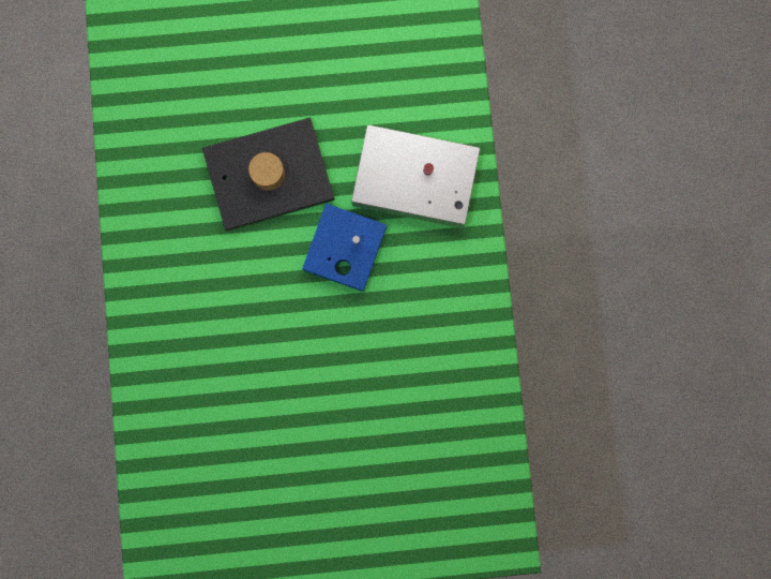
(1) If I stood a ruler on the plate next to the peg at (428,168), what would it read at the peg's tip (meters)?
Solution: 0.013m
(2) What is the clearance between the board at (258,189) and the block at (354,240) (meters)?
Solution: 0.005m
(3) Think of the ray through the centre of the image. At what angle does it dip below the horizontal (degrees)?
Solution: 85°
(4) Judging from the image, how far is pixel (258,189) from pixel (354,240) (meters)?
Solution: 0.158m
